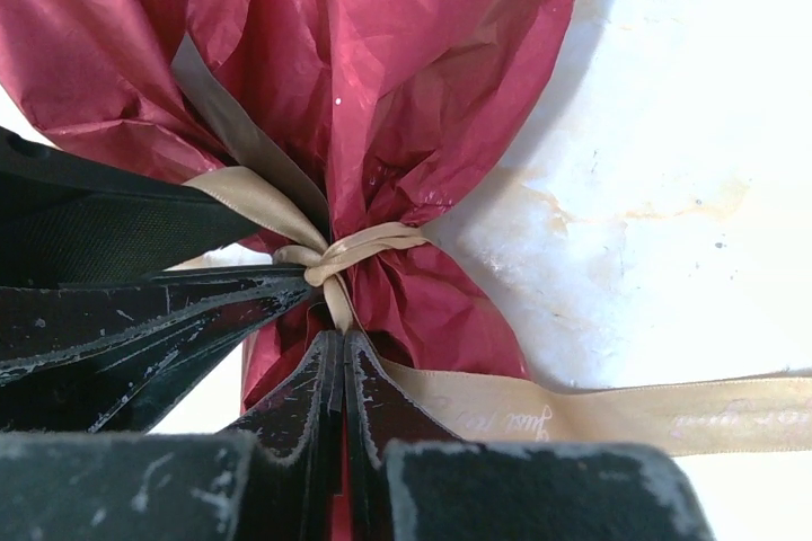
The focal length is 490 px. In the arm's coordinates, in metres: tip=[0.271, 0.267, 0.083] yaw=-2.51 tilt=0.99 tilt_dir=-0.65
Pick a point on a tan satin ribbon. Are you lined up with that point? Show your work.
Tan satin ribbon: pixel (765, 414)
Where the gripper would land if lowered vertically: (408, 329)
Error right in the image ≈ 0.126 m
Error up in the image ≈ -0.025 m
Image right, in the arm's axes = (cos(yaw), sin(yaw)) = (cos(-2.51), sin(-2.51)) = (-0.807, -0.590)
Image up, in the arm's axes = (-sin(yaw), cos(yaw)) = (0.590, -0.807)
Move = error right × image right + error up × image up = 0.126 × (-0.807, -0.590) + (-0.025) × (0.590, -0.807) = (-0.116, -0.054) m
New position = tip + move = (0.271, 0.267) + (-0.116, -0.054) = (0.155, 0.213) m
Length of the move = √((-0.116)² + (-0.054)²) = 0.128 m
Lined up (within 0.02 m)? 0.128 ≥ 0.02, so no
